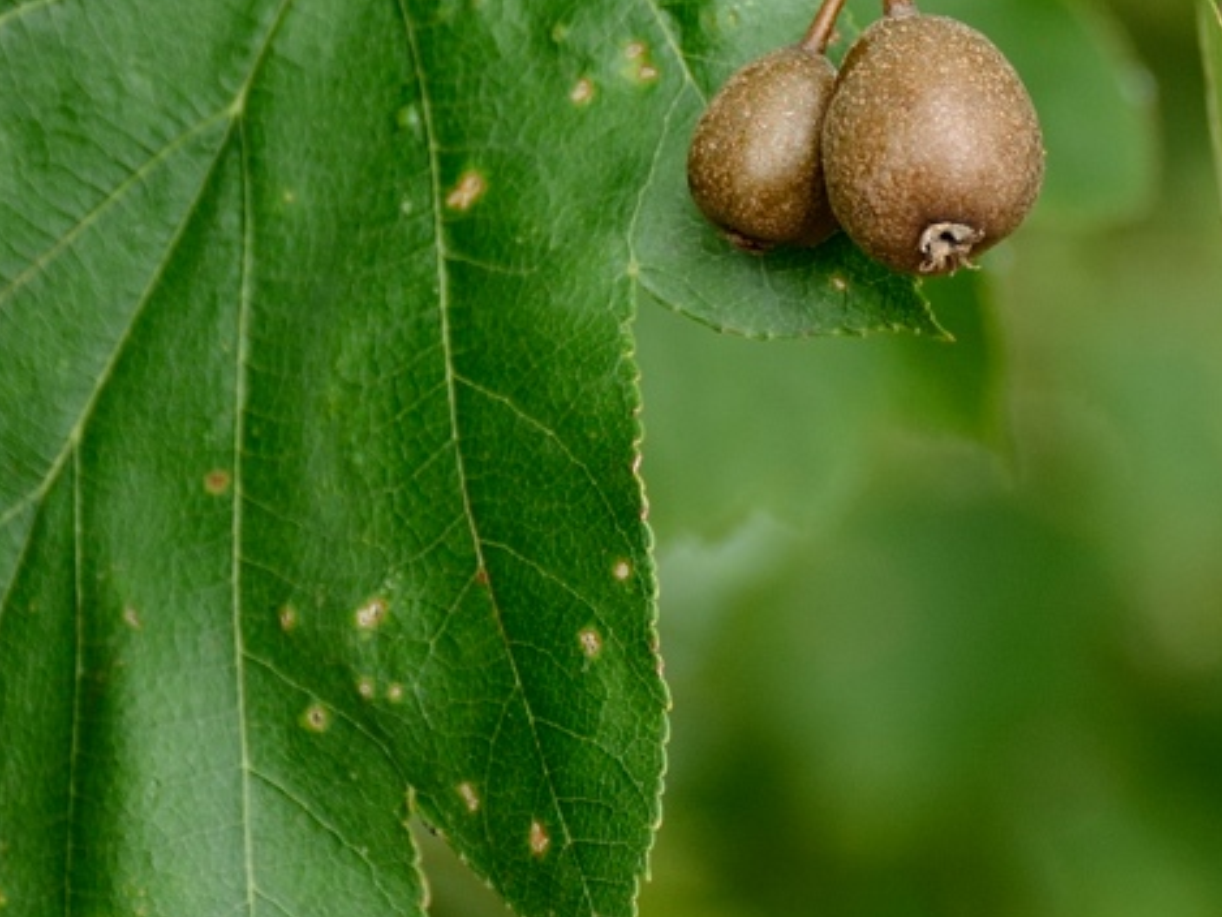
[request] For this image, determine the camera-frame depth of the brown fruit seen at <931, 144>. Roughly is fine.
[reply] 20 centimeters
